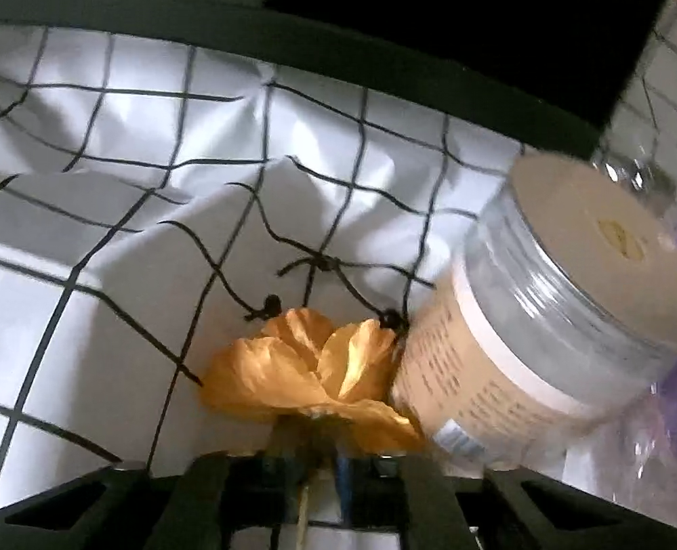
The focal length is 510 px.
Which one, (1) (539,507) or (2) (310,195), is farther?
(2) (310,195)

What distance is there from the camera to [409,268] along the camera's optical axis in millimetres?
222

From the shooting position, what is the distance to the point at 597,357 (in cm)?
11.1

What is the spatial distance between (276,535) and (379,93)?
19.8 cm

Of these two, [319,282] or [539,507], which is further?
[319,282]

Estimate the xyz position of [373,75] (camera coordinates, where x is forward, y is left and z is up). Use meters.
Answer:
(0.166, -0.013, 0.069)

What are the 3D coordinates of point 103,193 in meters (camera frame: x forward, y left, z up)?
(0.171, 0.085, 0.031)

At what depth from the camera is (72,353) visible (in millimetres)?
119

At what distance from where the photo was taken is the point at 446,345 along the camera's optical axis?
140 millimetres

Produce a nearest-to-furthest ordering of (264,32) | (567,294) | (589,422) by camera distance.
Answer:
1. (567,294)
2. (589,422)
3. (264,32)

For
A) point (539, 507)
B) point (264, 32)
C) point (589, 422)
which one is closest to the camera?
point (539, 507)

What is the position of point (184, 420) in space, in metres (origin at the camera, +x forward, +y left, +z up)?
(0.152, 0.049, -0.046)

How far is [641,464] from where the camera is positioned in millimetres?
165

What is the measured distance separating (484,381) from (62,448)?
0.112 meters

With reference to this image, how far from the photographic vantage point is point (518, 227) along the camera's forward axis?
116mm

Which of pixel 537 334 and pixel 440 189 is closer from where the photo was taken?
pixel 537 334

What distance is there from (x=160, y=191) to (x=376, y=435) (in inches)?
4.98

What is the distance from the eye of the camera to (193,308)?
16.3cm

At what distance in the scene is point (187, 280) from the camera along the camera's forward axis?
16.2cm

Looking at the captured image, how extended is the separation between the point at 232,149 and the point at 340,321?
0.092 metres

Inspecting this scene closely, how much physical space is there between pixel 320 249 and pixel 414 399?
8.4cm

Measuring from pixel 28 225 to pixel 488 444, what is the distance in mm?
158

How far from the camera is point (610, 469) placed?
16.5 centimetres
